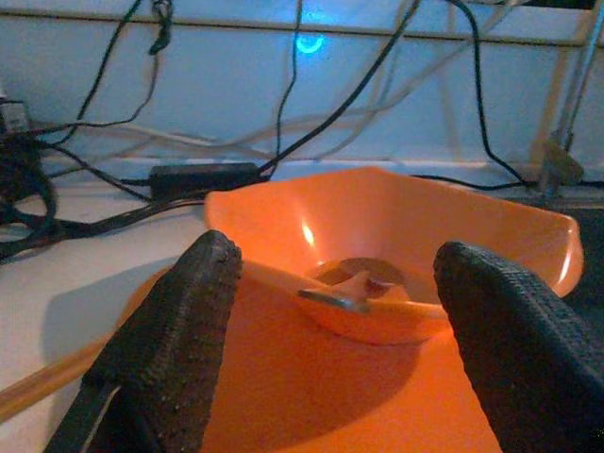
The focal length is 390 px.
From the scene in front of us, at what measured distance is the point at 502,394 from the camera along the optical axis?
2.75 inches

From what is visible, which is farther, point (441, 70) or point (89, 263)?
point (441, 70)

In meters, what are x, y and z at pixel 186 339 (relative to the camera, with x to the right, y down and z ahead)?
(-0.020, 0.019, 0.066)

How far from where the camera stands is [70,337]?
0.210 metres

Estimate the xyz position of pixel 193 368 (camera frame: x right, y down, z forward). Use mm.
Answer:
(-19, 25, 68)

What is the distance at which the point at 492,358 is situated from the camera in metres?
0.074

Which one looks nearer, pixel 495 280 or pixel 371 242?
pixel 495 280

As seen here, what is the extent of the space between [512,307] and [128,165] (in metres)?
0.510

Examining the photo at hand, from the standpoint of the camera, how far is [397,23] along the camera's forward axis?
45.6 centimetres

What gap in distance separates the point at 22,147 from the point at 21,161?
2.7cm

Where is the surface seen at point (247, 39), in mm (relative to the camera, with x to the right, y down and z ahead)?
(-66, -232, 460)

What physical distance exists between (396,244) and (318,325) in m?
0.114

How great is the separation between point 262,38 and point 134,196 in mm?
247

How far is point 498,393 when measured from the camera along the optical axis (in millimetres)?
71

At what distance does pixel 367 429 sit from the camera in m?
0.154

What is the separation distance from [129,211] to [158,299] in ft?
1.113

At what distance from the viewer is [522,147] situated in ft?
1.822

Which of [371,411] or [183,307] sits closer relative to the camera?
[183,307]

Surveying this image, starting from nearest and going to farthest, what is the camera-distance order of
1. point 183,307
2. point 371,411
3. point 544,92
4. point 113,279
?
point 183,307 → point 371,411 → point 113,279 → point 544,92

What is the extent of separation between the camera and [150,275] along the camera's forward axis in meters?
0.279

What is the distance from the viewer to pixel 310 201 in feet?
0.990

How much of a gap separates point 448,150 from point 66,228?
48.2 centimetres

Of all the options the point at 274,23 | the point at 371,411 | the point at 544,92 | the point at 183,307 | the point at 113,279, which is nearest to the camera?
the point at 183,307
